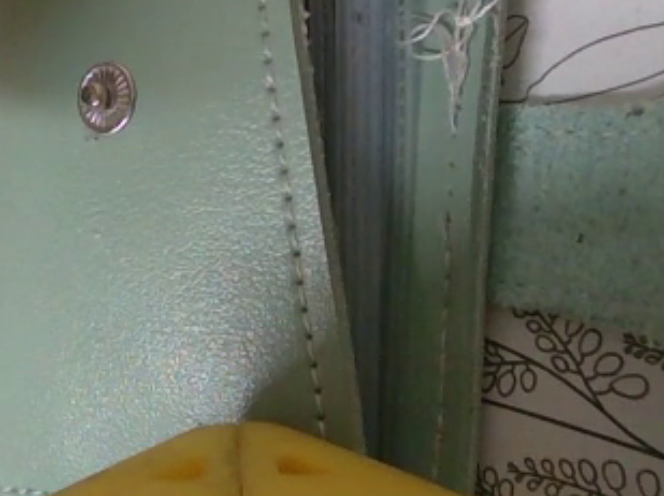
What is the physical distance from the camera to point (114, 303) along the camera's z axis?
0.100 m

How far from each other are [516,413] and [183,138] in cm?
4.6

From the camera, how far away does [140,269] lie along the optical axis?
0.318ft

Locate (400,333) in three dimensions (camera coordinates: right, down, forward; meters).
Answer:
(0.007, 0.009, 0.095)

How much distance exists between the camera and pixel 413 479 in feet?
0.264

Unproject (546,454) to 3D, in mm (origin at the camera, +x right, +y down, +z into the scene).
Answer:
(22, 21, 93)

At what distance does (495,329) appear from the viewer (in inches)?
3.75

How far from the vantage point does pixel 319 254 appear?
85mm

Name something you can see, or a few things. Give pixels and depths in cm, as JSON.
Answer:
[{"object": "sage-green card holder", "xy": [149, 190], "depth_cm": 9.5}]

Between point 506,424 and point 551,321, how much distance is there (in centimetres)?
1.2

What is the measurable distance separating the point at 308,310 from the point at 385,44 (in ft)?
0.104

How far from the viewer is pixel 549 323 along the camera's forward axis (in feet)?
0.303

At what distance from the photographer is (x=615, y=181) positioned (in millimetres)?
87

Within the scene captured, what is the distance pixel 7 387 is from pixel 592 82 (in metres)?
0.084

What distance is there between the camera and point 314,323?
0.086m
